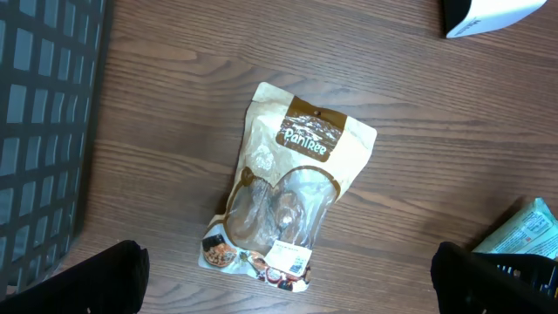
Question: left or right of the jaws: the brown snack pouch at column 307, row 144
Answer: Right

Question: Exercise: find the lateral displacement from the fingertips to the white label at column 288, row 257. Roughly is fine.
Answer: Right 0.01 meters

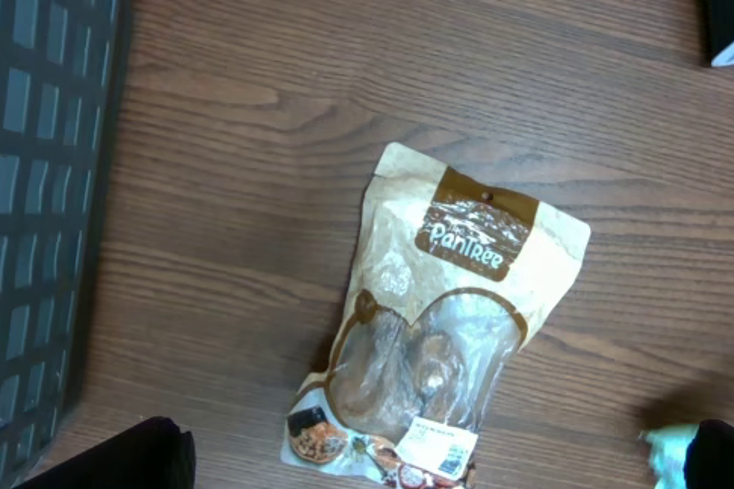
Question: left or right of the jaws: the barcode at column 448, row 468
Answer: Right

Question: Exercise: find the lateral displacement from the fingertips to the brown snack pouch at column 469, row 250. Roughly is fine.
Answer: Right 0.03 meters

